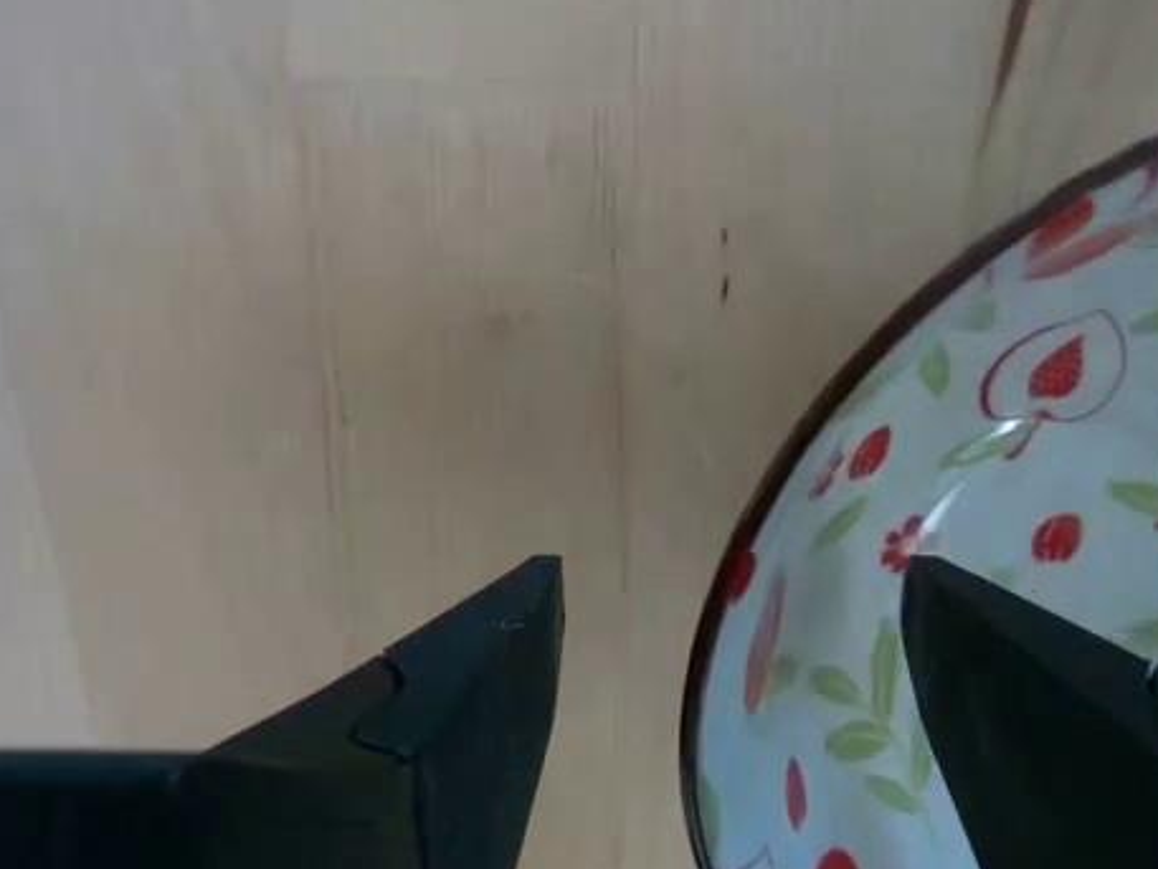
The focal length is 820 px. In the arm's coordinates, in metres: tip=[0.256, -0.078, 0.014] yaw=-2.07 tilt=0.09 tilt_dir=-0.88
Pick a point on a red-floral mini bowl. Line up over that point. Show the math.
Red-floral mini bowl: pixel (1123, 424)
Spot straight below the gripper: (689, 518)
Error right in the image ~ 0.064 m
Error up in the image ~ 0.018 m
Image right, in the arm's axes = (cos(yaw), sin(yaw)) = (cos(-2.07), sin(-2.07)) = (-0.479, -0.878)
Image up, in the arm's axes = (-sin(yaw), cos(yaw)) = (0.878, -0.479)
Move = error right * image right + error up * image up = 0.064 * (-0.479, -0.878) + 0.018 * (0.878, -0.479) = (-0.015, -0.065) m
Target = tip + move = (0.256, -0.078) + (-0.015, -0.065) = (0.241, -0.143) m
Length of the move = sqrt((-0.015)**2 + (-0.065)**2) = 0.067 m
Lined up before moving (within 0.02 m)? 0.067 >= 0.02, so no
